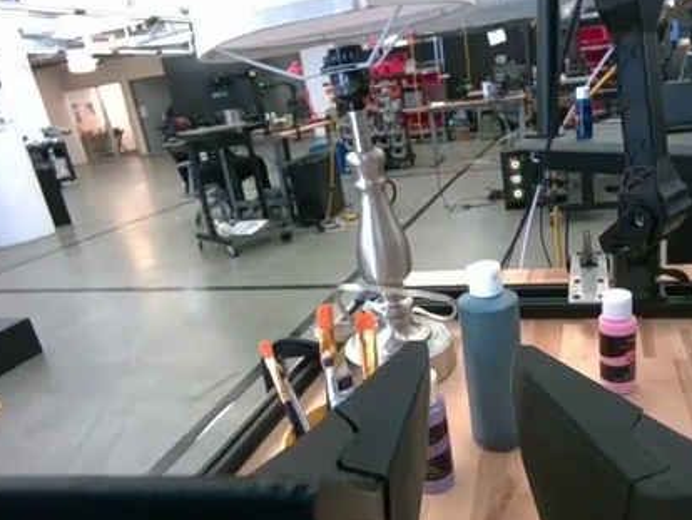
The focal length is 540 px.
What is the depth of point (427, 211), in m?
4.474
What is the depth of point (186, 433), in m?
2.038
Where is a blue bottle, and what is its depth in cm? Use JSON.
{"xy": [490, 367], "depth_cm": 43.9}
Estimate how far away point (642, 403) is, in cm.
50.0
